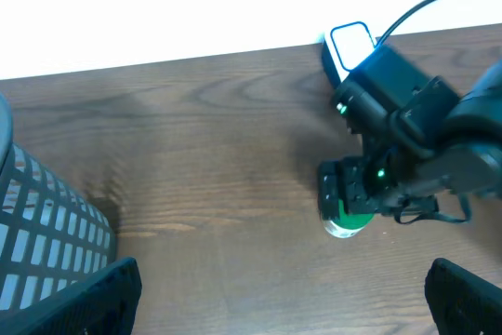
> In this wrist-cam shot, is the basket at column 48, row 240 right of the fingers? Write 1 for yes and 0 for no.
0
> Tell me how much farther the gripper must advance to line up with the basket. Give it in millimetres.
around 157 mm
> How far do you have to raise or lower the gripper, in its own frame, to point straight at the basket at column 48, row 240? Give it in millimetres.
down 118 mm
